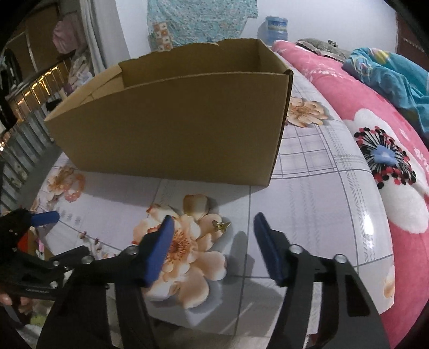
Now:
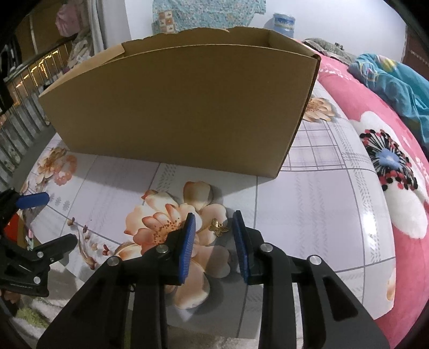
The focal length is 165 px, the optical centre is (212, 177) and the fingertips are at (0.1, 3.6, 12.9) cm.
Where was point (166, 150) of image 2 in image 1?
[166, 167]
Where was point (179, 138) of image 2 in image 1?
[177, 156]
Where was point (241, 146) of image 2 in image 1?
[232, 160]
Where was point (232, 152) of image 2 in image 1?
[224, 165]
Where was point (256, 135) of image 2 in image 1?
[244, 149]
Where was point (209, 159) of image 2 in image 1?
[205, 173]
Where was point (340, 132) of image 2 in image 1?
[332, 135]
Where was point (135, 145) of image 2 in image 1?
[138, 163]
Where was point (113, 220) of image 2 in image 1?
[122, 233]
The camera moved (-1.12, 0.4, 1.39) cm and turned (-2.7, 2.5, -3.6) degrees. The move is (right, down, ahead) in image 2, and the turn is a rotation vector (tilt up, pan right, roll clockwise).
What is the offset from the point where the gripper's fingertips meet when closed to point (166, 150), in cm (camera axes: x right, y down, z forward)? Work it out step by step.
Match in image 1: (166, 167)
Lens distortion: small
Without the rotation = (166, 167) rotated by (2.7, -2.5, 3.6) degrees = (159, 156)
Disparity in x = 159 − 166 = -7 px, too small to triangulate
Depth ≈ 14.6 cm
Right of the camera ≈ -4.2 cm
Down from the camera ≈ -2.5 cm
From the fingertips = (right, down, depth) − fingertips = (-4.2, -2.5, 14.6) − (0.1, 3.6, 12.9) = (-4.3, -6.1, 1.7) cm
Between the fingers? no
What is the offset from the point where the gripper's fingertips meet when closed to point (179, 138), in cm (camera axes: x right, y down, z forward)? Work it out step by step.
Match in image 1: (177, 156)
Lens distortion: small
Without the rotation = (177, 156) rotated by (2.7, -2.5, 3.6) degrees = (171, 145)
Disparity in x = 171 − 179 = -8 px, too small to triangulate
Depth ≈ 12.9 cm
Right of the camera ≈ -2.6 cm
Down from the camera ≈ -3.2 cm
From the fingertips = (right, down, depth) − fingertips = (-2.6, -3.2, 12.9) − (0.1, 3.6, 12.9) = (-2.7, -6.8, 0.0) cm
Between the fingers? no
